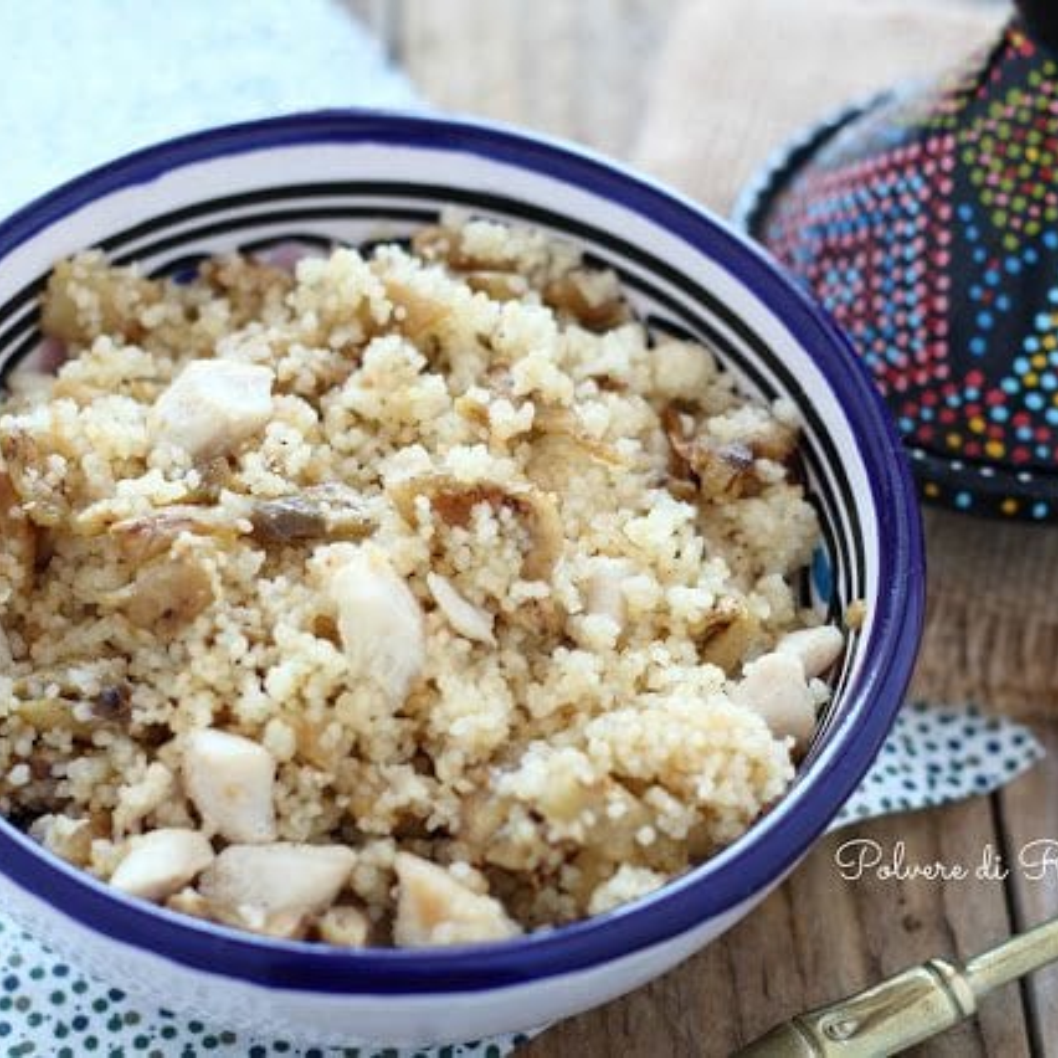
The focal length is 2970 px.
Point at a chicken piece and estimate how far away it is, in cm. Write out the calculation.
Pixel: (376, 619)
Opposite edges: (343, 545), (408, 694)
Size in the image = √((408 - 343)² + (694 - 545)²) = 163 px
Real size ≈ 2.5 cm
Depth = focal length × real size / size in the image = 2970 × 2.5 / 163 = 45.6 cm
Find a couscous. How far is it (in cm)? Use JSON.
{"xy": [373, 589], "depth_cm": 44.8}
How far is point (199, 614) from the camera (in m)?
0.455
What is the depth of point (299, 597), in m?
0.457
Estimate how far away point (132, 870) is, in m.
0.431
